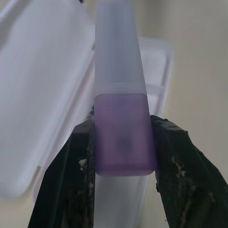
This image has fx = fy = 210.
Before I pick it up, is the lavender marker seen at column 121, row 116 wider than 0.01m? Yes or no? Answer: yes
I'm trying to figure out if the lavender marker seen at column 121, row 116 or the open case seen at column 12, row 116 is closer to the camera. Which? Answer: the lavender marker
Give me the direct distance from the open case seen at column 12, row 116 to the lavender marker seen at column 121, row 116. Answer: roughly 10.1cm
